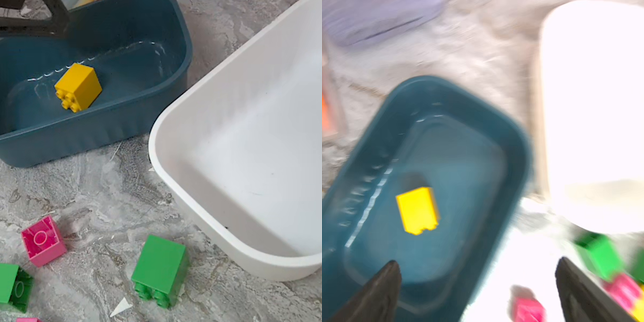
The additional distance from the camera to the yellow lego at 77,87, beyond the point at 285,315, is 12.5 cm.
The additional distance from the camera to the point at 46,41, beyond the dark teal container at 59,137, is 8.9 cm.
The additional distance from the camera to the point at 84,126, beyond the point at 220,308, is 6.3 cm.
The additional distance from the camera to the point at 297,117, beyond the point at 282,261, is 13.8 cm.
A straight line from the dark teal container at 59,137 to the yellow lego at 77,87 would be 7.3 cm long.
The point at 243,207 lies at roughly 32.1 cm from the camera.
Going straight from the point at 220,308 to the point at 297,117 covers 18.5 cm.
The Euclidean distance from the point at 285,315 to the point at 84,126 measures 22.6 cm.
